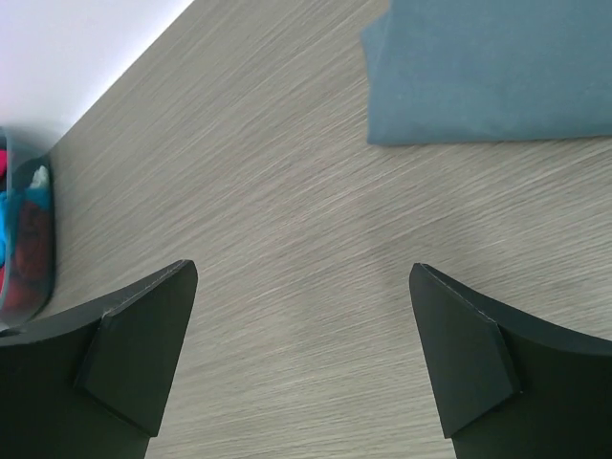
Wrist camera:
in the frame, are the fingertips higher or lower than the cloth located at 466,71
lower
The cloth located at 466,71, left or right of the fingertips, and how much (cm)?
right: 11.0
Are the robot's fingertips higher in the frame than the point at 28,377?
yes
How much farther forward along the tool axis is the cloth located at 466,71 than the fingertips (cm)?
16.3
